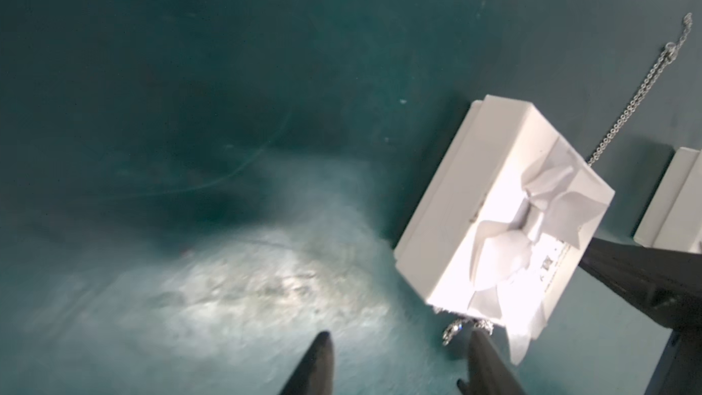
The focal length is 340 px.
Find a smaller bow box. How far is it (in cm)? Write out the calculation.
Pixel: (514, 204)
Endpoints: (456, 312), (554, 129)
Apparent span = √((554 - 456)² + (312 - 129)²) = 208 px
Real span ≈ 7.1 cm
Depth = focal length · real span / apparent span = 340 · 7.1 / 208 = 11.6 cm
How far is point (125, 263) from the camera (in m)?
0.100
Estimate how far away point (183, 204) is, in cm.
10.3
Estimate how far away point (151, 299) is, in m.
0.105
